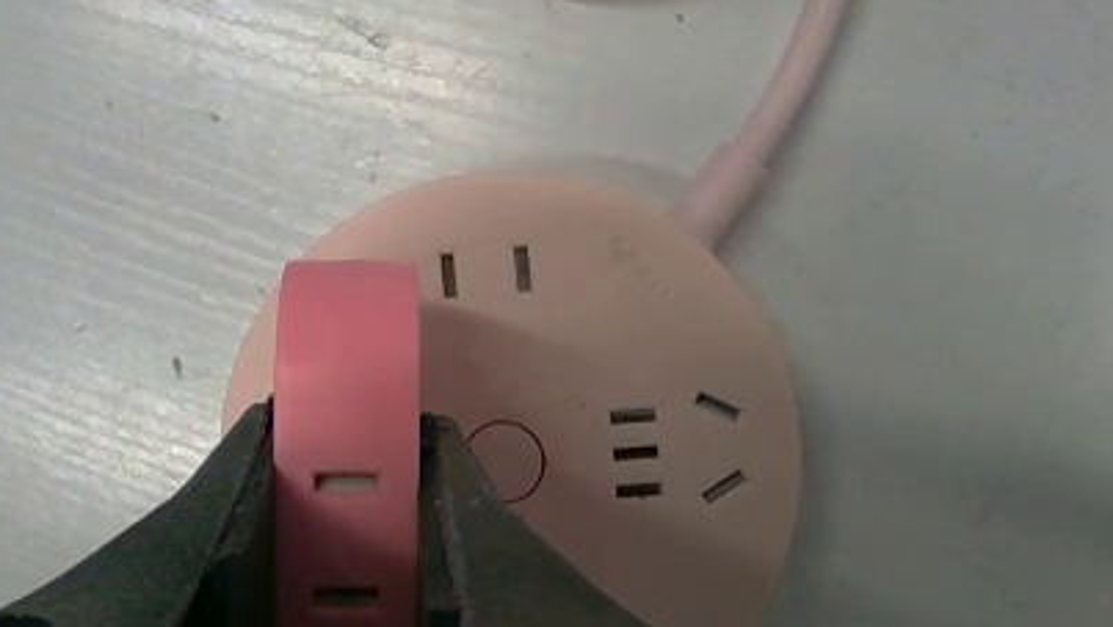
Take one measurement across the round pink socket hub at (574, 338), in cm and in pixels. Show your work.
True size: about 8.7 cm
Opposite edges: (438, 184), (780, 571)
Size in the image = sqrt((780 - 438)^2 + (571 - 184)^2) = 516 px
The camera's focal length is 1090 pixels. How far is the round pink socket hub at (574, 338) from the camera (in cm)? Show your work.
Distance = focal length * true size / size in the image = 1090 * 8.7 / 516 = 18.4 cm
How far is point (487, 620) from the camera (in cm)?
7.9
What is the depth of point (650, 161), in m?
0.21
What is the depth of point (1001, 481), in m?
0.20
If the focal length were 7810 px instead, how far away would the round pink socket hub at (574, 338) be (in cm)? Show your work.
Distance = focal length * true size / size in the image = 7810 * 8.7 / 516 = 131.7 cm
